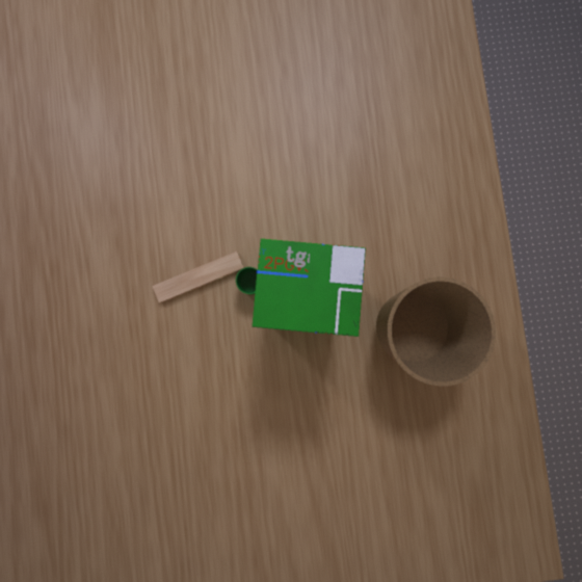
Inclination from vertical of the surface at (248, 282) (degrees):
90°
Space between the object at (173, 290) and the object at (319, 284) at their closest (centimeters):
3.3 centimetres
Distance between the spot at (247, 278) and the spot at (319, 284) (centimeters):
17.4 centimetres
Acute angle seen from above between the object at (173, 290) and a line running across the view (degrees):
23°
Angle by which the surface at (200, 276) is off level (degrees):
0°
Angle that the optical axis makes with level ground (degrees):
87°
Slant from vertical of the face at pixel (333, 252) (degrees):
90°
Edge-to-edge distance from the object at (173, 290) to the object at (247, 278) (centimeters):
0.5 centimetres
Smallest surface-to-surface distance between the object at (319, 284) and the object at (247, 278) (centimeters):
0.6 centimetres
